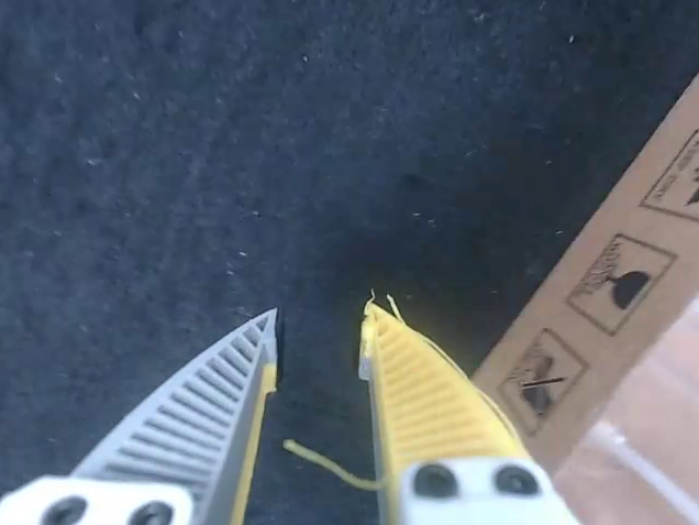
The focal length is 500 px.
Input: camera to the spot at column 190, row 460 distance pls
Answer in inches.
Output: Its depth is about 3.3 inches.
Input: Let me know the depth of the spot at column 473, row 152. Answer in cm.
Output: Roughly 14.5 centimetres.
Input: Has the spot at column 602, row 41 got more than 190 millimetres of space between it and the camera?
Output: no
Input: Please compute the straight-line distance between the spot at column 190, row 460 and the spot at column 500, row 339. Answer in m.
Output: ~0.109 metres
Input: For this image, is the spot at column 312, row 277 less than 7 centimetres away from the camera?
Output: no
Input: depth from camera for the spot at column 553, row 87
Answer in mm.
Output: 142 millimetres.
